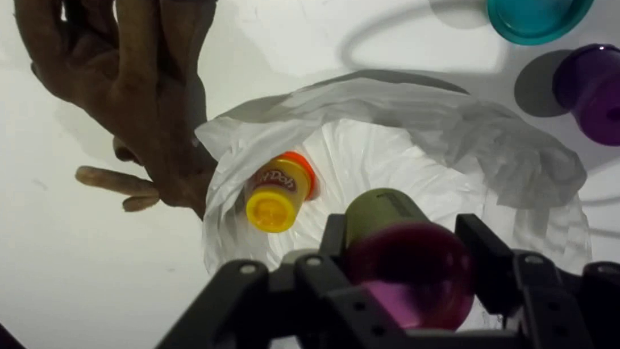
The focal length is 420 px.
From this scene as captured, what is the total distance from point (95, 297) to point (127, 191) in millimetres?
262

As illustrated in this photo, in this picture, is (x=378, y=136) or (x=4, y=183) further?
(x=4, y=183)

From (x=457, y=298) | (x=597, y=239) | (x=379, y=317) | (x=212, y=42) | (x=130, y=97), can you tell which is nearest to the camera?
(x=379, y=317)

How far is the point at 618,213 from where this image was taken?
321 millimetres

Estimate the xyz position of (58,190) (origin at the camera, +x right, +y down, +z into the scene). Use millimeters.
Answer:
(-246, 16, 419)

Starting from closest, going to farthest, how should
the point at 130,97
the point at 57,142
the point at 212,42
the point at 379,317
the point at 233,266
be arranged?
the point at 379,317, the point at 233,266, the point at 130,97, the point at 212,42, the point at 57,142

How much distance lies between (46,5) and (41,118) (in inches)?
5.58

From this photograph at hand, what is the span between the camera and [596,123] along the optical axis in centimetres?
23.0

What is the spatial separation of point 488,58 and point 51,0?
282 mm

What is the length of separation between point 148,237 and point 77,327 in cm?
22.2

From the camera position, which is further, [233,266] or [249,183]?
[249,183]

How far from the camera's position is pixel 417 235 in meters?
0.144

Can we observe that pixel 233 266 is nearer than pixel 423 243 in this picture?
Yes

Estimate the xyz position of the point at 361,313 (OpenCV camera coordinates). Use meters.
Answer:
(0.012, 0.031, 0.092)

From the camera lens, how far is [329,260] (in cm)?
12.4

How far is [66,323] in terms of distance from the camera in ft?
1.789

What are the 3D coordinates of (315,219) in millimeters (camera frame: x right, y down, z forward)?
(5, 40, 373)

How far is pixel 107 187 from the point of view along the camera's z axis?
1.013ft

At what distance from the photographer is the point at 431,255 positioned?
0.145m

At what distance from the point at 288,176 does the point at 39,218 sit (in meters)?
0.297

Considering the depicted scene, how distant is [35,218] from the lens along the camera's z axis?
0.448m

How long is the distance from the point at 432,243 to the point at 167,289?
1.311 ft

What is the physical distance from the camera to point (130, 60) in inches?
10.78
